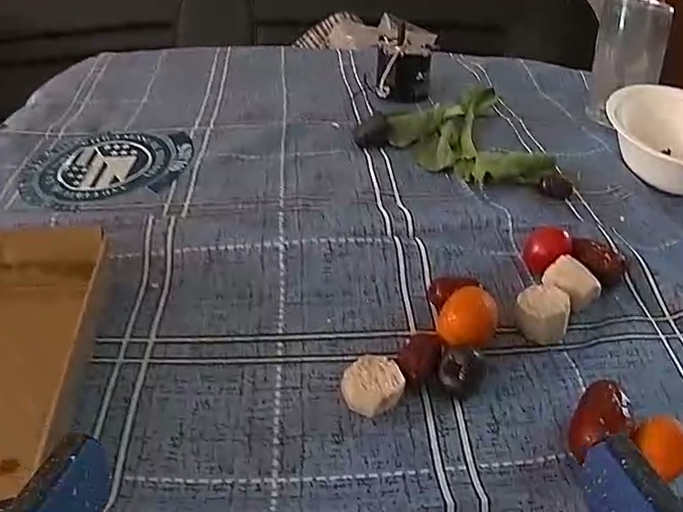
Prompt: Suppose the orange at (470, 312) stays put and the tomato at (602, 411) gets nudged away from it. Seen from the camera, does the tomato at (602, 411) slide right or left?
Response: right

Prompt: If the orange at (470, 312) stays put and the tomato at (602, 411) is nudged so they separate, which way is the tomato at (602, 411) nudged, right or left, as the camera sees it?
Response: right

